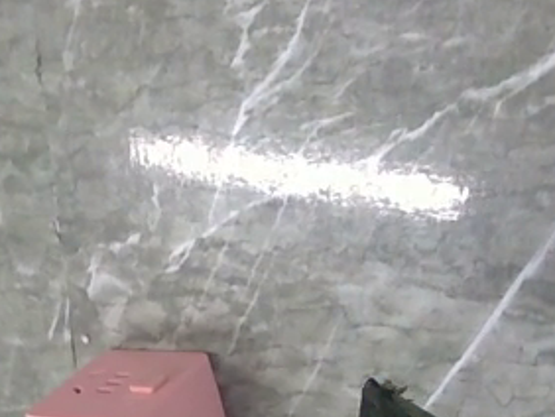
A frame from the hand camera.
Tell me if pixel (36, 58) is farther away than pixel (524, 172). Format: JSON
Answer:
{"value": true}
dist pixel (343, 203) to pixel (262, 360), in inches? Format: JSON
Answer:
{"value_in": 3.1}
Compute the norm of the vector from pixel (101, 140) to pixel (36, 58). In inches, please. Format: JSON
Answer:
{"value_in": 1.7}
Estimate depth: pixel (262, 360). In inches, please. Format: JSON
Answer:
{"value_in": 12.2}
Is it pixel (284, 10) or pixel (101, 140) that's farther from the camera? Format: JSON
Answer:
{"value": "pixel (101, 140)"}
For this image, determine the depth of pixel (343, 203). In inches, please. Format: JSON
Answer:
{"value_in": 10.7}
